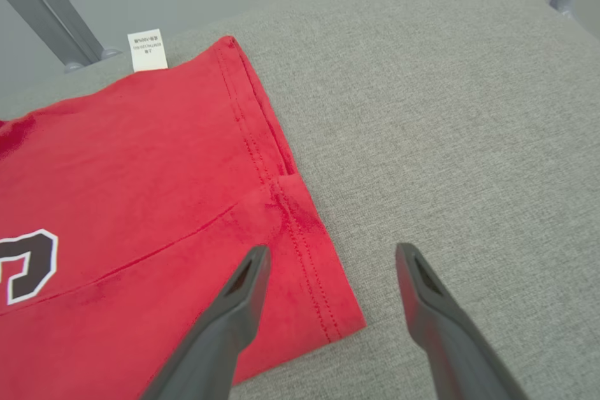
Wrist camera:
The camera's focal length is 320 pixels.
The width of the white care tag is 2.5 centimeters.
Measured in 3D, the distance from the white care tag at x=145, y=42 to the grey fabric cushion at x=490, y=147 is 26.5 centimeters.
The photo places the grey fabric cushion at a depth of 19.0 centimeters.
